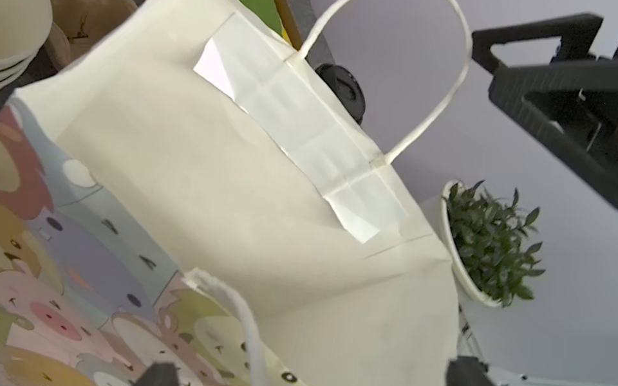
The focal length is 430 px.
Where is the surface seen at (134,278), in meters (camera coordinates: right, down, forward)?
(-0.059, 0.026, 0.150)

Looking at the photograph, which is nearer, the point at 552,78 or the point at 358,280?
the point at 552,78

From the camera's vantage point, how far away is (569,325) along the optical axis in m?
0.71

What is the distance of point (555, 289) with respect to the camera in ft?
2.32

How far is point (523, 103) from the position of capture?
20.1 cm

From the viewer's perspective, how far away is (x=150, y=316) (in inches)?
6.46

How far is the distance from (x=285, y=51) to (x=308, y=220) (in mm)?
98

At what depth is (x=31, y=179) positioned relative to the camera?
0.437 feet

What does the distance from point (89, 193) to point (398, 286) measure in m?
0.21

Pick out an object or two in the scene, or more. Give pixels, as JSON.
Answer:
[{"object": "white cord handle", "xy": [261, 364]}]

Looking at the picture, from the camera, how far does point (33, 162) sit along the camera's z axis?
0.13 metres

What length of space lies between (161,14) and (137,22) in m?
0.01

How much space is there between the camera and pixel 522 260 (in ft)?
1.92

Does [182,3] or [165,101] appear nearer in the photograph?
[182,3]

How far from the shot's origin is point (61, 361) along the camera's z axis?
234 millimetres

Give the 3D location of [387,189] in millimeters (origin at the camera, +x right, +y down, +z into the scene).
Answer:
(47, -3, 259)

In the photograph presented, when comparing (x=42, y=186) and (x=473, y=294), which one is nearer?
(x=42, y=186)

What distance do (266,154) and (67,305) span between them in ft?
0.38
